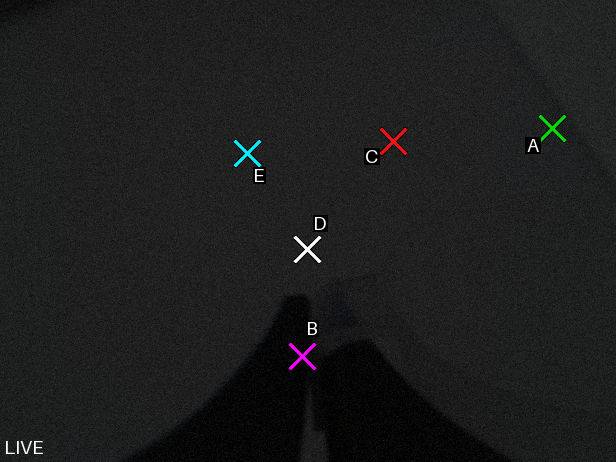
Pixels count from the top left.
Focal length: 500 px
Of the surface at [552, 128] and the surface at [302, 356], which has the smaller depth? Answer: the surface at [302, 356]
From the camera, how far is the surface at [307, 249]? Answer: 50.8 cm
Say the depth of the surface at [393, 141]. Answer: 57.5 cm
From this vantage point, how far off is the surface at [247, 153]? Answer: 58.4 cm
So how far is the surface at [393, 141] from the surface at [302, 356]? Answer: 50.4 cm
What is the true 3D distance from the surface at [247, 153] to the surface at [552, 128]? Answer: 34.6 cm
